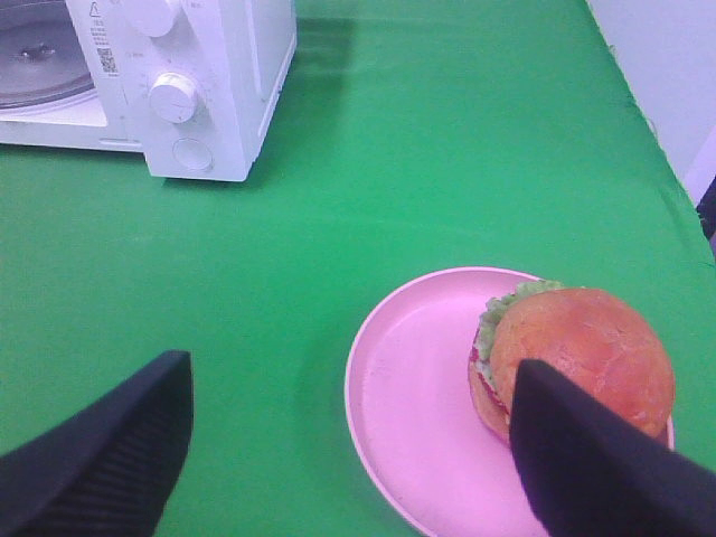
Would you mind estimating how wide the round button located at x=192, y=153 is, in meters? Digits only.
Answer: 0.035
